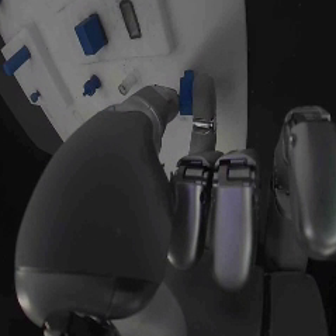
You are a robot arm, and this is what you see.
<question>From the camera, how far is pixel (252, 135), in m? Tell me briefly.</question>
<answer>About 0.157 m from the camera.</answer>
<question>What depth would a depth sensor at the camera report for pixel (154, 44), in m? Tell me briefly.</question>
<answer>The camera is 0.122 m from pixel (154, 44).</answer>
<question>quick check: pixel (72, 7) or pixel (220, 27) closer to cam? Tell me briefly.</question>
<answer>Pixel (220, 27), by the look of it.</answer>
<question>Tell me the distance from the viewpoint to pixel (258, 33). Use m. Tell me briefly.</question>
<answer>Maybe 0.098 m.</answer>
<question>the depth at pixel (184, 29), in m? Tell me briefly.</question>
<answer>About 0.113 m.</answer>
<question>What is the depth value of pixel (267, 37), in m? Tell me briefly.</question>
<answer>Around 0.097 m.</answer>
